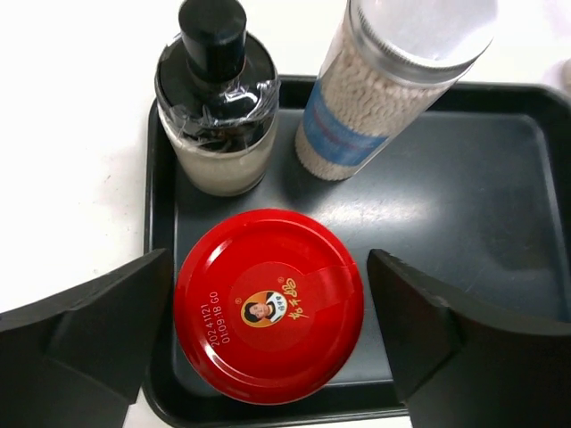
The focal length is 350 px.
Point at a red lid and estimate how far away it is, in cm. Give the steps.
Position in the image: (268, 293)
Edges: (200, 374), (336, 238)
Size in the image = sqrt((336 - 200)^2 + (374 - 238)^2) = 192 px
Actual size: about 6.5 cm
Depth = focal length * actual size / size in the image = 350 * 6.5 / 192 = 11.8 cm
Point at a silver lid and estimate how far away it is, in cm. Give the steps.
Position in the image: (423, 42)
Edges: (355, 42), (490, 42)
Size in the image = 490 - 355 = 135 px
Actual size: about 5.1 cm
Depth = focal length * actual size / size in the image = 350 * 5.1 / 135 = 13.2 cm
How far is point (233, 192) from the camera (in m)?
0.247
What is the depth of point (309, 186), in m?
0.270
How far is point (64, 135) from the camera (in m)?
0.256
